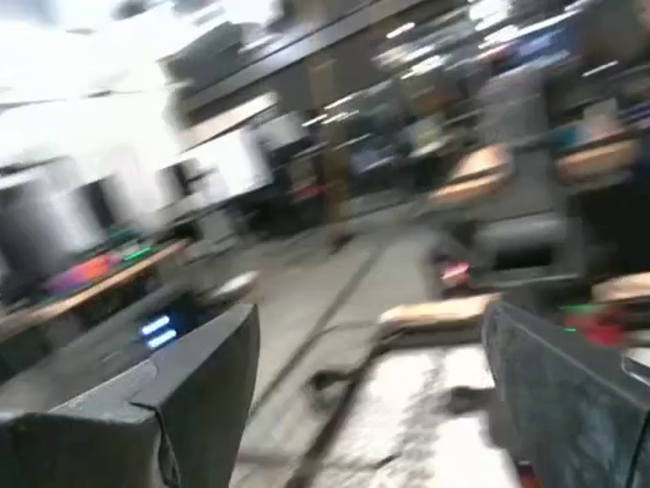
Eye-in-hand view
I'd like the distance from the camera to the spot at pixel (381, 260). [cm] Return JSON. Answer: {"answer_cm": 435.6}
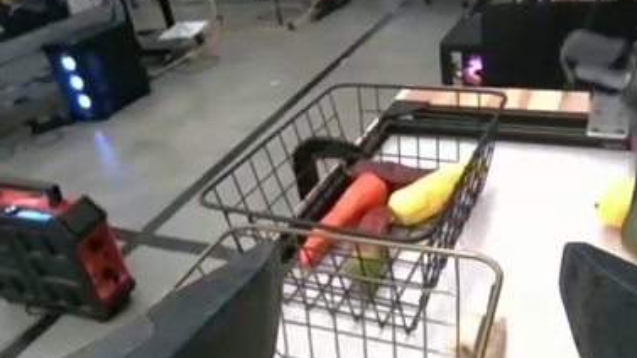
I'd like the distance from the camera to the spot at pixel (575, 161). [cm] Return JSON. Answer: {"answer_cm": 67.2}
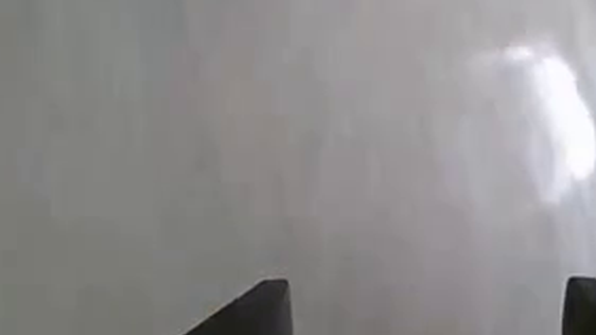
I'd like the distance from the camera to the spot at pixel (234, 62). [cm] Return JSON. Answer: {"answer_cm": 23.6}
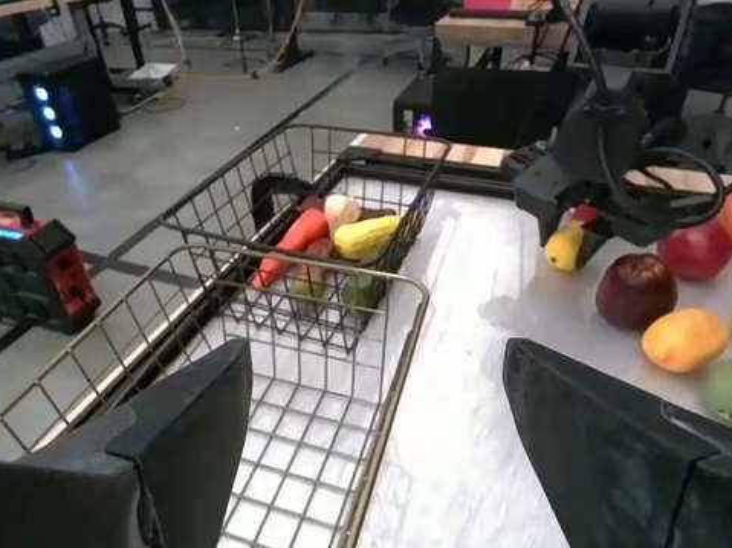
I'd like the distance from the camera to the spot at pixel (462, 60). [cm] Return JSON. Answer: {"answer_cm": 206.7}
